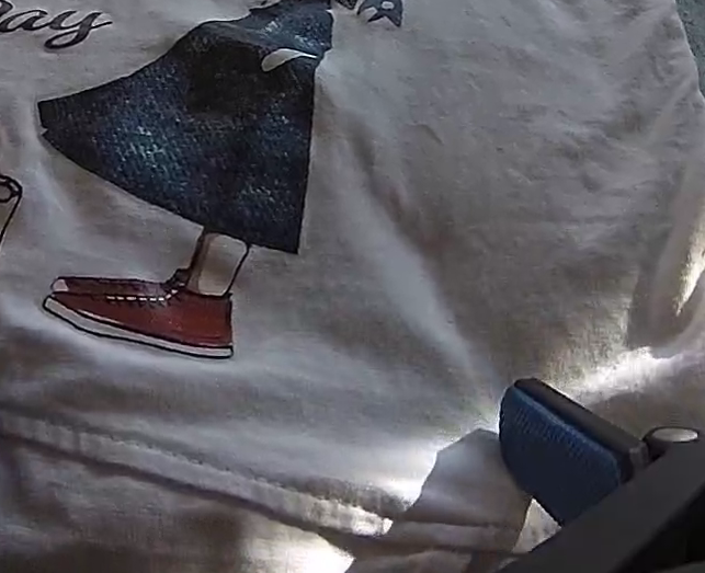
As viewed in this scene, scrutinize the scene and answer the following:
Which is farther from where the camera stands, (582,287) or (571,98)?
(571,98)

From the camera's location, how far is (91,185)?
0.590 ft

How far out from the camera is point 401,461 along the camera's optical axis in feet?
0.487

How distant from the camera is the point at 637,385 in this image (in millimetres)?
159

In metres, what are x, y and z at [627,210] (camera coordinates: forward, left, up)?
(0.186, -0.065, 0.017)

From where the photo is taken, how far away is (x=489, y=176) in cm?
19.0

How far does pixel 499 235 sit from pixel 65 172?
0.331 ft

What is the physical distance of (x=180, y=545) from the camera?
136 mm

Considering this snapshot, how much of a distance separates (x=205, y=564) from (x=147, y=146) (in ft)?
0.329

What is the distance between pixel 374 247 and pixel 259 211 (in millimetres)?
27

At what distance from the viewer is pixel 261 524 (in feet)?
0.455

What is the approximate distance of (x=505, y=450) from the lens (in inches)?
5.73

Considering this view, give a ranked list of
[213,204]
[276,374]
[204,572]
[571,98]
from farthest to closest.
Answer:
[571,98]
[213,204]
[276,374]
[204,572]

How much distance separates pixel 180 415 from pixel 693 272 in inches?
4.50

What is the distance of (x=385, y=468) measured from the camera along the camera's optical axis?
0.148 metres

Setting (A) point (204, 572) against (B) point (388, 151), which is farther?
(B) point (388, 151)

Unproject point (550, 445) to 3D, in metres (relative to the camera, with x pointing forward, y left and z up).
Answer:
(0.120, -0.030, -0.024)

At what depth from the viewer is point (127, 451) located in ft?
0.471

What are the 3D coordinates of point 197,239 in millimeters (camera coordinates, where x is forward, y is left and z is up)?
(175, 33, 10)

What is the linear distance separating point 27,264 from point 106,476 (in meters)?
0.053

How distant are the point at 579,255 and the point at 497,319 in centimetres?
2.6

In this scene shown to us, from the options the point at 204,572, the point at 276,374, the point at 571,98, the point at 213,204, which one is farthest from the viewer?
the point at 571,98
